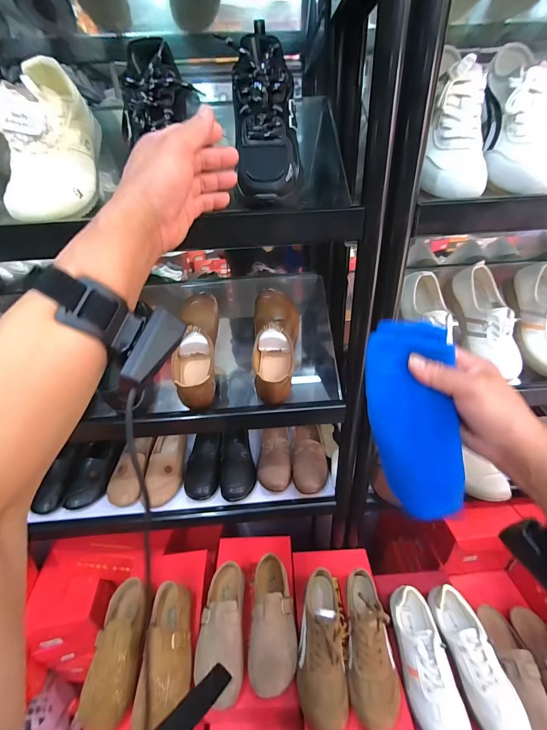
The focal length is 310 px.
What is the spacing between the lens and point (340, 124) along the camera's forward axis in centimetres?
55.5

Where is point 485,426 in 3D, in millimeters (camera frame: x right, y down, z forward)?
(181, 52, 263)

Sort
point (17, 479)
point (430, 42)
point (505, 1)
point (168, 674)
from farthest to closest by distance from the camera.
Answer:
point (505, 1) → point (168, 674) → point (430, 42) → point (17, 479)

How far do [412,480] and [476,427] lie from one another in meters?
0.076

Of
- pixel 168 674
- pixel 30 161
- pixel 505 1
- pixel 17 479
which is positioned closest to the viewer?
pixel 17 479

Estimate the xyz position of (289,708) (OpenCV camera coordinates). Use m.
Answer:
(0.027, 0.600, 0.538)

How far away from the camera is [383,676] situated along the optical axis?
536mm

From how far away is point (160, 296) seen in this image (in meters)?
0.847

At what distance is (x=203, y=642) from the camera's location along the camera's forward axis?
0.585m

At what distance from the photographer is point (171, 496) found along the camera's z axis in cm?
70.3

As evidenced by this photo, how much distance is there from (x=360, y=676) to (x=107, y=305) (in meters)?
0.713

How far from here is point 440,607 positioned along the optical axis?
60.6 centimetres

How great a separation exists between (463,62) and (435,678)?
36.12 inches

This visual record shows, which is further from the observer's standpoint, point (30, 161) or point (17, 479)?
point (30, 161)

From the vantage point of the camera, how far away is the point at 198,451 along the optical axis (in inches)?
30.58

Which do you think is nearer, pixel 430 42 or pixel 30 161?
pixel 430 42

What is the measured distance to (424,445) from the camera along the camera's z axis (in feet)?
0.950

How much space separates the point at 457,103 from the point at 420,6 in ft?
0.450

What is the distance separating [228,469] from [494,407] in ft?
1.938

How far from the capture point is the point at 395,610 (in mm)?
617

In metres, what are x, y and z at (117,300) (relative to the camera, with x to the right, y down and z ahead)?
(-0.111, -0.046, 0.220)

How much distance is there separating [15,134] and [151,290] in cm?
46.6

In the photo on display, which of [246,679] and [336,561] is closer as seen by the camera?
[246,679]
